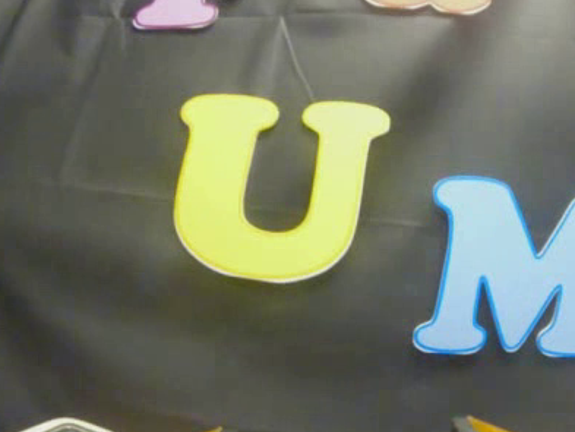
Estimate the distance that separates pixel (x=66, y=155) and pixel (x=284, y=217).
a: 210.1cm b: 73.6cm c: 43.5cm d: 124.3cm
c

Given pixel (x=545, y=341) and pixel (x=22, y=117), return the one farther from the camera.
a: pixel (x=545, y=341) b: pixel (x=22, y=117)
b

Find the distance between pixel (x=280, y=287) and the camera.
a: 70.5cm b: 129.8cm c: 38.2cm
a

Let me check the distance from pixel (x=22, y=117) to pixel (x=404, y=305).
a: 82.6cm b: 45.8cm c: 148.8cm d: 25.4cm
a

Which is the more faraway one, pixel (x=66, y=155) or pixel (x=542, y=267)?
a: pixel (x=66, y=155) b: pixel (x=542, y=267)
a

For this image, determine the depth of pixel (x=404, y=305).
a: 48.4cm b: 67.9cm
b

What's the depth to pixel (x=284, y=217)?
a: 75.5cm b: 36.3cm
a

